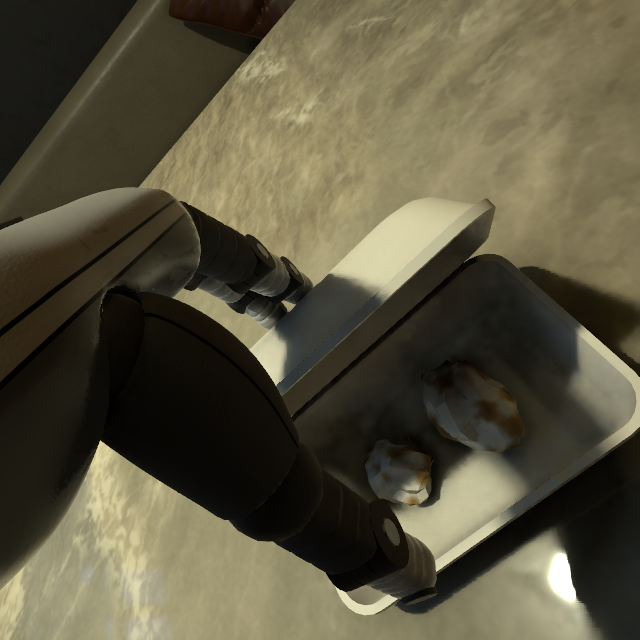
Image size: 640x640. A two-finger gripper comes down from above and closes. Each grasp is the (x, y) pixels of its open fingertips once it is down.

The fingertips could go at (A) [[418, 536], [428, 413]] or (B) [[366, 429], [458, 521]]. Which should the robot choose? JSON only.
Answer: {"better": "B", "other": "blocked"}

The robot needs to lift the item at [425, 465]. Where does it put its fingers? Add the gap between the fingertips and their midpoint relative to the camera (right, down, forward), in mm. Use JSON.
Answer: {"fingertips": [[406, 423], [407, 520]], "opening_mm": 55, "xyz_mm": [51, 88, 286]}

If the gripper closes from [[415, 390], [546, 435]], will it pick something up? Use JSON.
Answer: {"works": true}

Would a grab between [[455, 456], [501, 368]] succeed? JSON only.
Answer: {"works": true}

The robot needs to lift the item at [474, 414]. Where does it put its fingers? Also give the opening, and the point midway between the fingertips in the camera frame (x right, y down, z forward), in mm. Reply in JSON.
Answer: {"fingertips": [[455, 463], [494, 354]], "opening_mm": 66, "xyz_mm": [88, 50, 274]}

